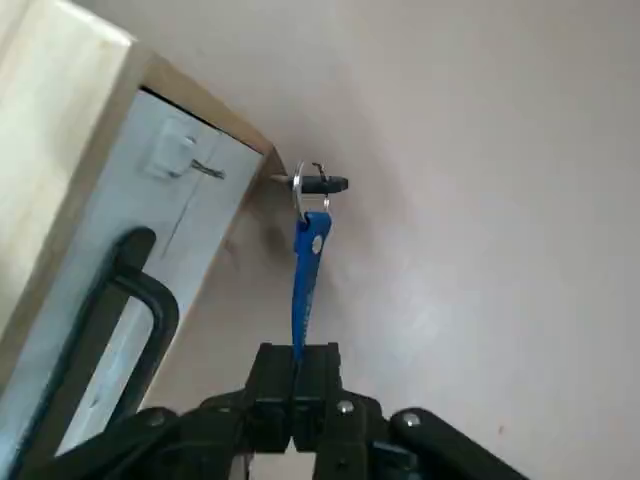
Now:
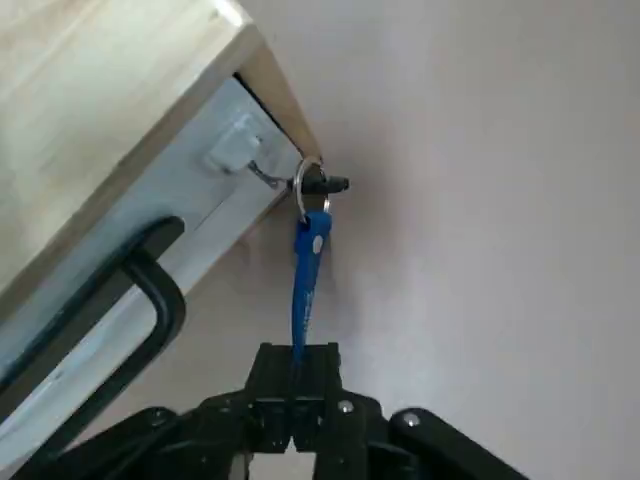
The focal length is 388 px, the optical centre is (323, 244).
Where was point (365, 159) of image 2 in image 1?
[314, 137]
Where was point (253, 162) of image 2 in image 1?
[195, 161]
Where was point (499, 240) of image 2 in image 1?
[457, 172]
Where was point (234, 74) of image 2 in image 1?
[141, 87]
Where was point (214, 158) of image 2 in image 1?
[157, 164]
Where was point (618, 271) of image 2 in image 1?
[574, 166]
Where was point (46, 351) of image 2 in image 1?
[70, 371]
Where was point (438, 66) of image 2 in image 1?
[353, 32]
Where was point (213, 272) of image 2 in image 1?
[211, 281]
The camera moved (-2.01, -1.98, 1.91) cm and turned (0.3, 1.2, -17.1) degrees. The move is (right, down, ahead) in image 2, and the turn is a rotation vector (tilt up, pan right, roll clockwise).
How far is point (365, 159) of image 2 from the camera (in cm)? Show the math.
Match in image 1: (314, 137)
Lens distortion: small
Without the rotation = (314, 137) rotated by (-0.3, -1.2, 17.1) degrees = (338, 140)
Disparity in x = 338 - 365 = -27 px
Pixels from centre = 338 - 323 = 15 px
Depth = (focal length * move right - pixels from centre * move ahead) / disparity = (388 * (-2.01) - 15 * 1.91) / (-27) = (-779.88 - 28.65) / (-27) = -808.53 / (-27) = 29.9 cm
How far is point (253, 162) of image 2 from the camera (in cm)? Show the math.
Match in image 1: (195, 161)
Lens distortion: small
Without the rotation = (195, 161) rotated by (-0.3, -1.2, 17.1) degrees = (216, 127)
Disparity in x = 216 - 253 = -37 px
Pixels from centre = 216 - 323 = -107 px
Depth = (focal length * move right - pixels from centre * move ahead) / disparity = (388 * (-2.01) - (-107) * 1.91) / (-37) = (-779.88 - (-204.37)) / (-37) = -575.51 / (-37) = 15.6 cm
